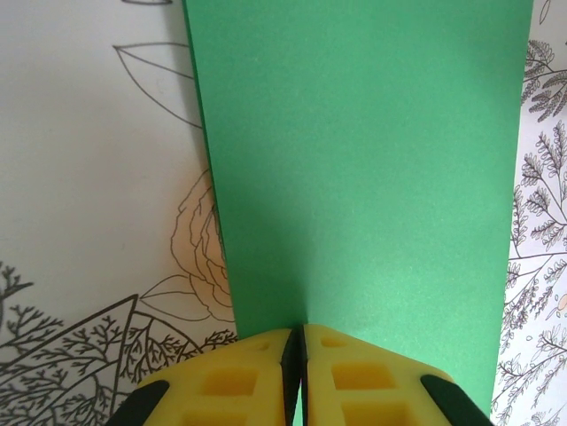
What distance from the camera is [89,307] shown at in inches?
2.58

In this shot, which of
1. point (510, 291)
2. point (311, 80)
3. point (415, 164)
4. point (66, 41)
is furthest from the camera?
point (510, 291)

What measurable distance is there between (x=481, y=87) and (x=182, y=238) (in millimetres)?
93

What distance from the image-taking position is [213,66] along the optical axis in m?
0.06

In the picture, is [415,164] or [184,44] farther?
[415,164]

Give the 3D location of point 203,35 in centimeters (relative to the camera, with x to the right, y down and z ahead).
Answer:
(-1.5, -3.2, 6.2)

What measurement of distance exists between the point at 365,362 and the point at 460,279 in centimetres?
6.7

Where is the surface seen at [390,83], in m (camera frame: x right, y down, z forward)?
(0.025, -0.032, 0.084)

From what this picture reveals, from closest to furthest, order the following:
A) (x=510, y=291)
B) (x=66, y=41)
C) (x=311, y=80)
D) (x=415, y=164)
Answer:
1. (x=66, y=41)
2. (x=311, y=80)
3. (x=415, y=164)
4. (x=510, y=291)

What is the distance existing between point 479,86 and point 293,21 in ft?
0.20

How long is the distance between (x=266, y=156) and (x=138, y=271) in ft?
0.11

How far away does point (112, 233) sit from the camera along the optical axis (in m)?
0.06

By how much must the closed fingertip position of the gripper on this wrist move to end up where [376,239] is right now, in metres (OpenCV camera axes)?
(0.023, -0.027, 0.001)

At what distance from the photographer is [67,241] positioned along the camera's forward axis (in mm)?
61

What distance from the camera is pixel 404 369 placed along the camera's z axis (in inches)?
2.57

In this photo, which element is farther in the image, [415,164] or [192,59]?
[415,164]

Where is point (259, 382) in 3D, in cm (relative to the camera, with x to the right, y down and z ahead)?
(-0.5, 3.1, 6.3)

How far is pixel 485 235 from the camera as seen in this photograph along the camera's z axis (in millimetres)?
119

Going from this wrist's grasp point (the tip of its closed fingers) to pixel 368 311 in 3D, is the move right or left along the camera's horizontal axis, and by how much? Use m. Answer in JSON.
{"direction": "right", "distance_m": 0.022}

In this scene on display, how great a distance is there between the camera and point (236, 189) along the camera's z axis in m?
0.07

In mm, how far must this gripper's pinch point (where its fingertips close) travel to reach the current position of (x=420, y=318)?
47

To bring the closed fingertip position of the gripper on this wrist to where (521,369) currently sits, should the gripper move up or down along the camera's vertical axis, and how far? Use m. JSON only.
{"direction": "down", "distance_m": 0.042}

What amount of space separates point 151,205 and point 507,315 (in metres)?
0.15

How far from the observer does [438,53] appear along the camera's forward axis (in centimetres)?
8.9

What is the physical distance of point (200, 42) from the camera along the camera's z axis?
0.204 ft

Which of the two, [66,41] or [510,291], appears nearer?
[66,41]
